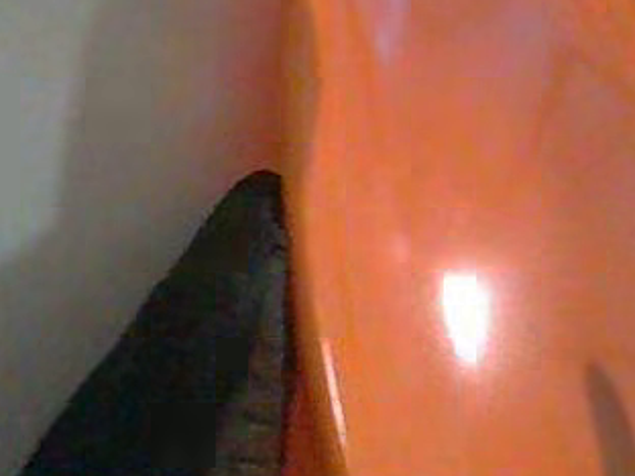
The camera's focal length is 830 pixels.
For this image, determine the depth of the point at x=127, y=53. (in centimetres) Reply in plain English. Looks like 10.1 cm.
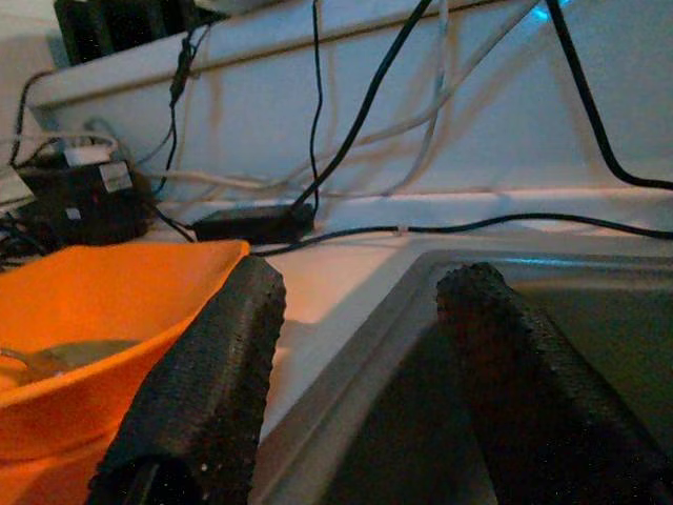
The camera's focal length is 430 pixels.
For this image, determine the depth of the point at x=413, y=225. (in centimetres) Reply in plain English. Looks like 43.6 cm.
